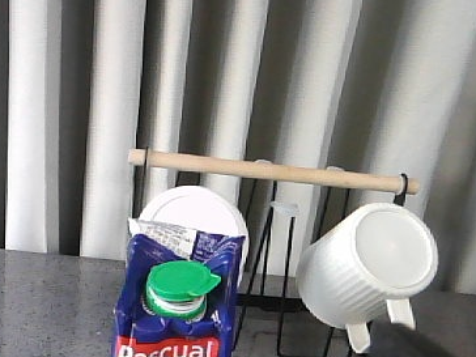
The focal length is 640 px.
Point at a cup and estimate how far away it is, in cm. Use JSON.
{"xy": [365, 270], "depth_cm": 46.8}
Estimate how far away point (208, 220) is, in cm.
47.7
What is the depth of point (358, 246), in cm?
47.7
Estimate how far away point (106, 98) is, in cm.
65.5
